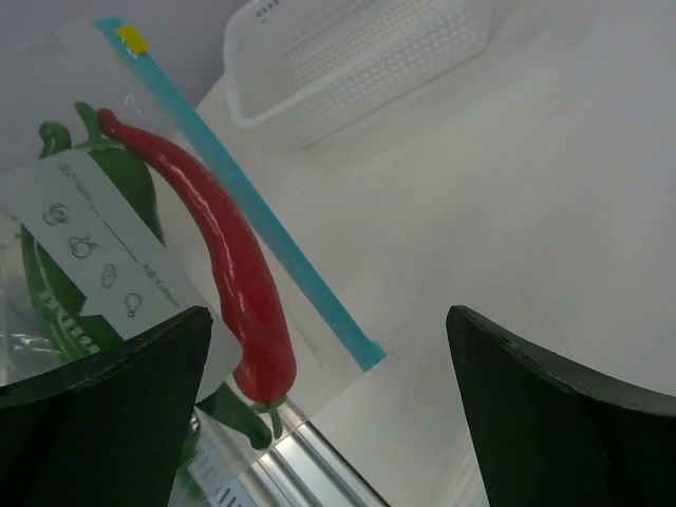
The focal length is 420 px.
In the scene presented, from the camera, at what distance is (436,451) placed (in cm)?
34.8

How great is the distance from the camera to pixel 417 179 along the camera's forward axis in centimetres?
47.0

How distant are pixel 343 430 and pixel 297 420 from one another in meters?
0.051

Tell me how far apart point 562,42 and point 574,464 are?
51.7 cm

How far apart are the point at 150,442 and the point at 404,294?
0.339m

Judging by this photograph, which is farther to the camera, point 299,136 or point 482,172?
point 299,136

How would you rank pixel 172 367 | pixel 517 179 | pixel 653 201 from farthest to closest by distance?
1. pixel 517 179
2. pixel 653 201
3. pixel 172 367

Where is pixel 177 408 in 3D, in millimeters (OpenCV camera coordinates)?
(-46, 43, 118)

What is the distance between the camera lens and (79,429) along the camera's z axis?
0.073m

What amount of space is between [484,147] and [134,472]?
0.442 m

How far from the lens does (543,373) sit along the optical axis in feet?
0.293

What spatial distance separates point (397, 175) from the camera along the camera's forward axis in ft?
1.592

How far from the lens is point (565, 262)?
361mm

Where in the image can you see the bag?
(100,248)

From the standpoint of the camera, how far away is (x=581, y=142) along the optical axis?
399mm

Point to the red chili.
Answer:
(227, 254)

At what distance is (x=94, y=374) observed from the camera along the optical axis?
8.3cm

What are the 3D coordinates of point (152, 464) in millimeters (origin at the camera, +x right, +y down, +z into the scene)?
(-46, 52, 103)

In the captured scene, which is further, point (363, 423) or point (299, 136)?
point (299, 136)
